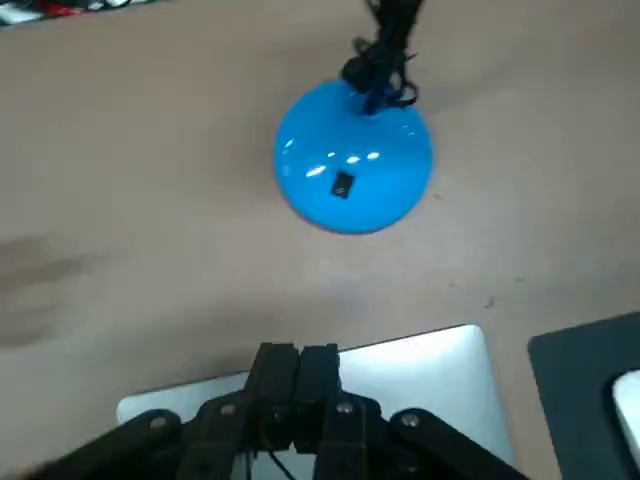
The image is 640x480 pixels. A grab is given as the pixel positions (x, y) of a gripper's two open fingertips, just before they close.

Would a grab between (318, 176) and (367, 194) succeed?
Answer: Yes

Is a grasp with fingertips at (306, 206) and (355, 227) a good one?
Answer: No

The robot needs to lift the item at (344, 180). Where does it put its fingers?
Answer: [[321, 181], [361, 197]]

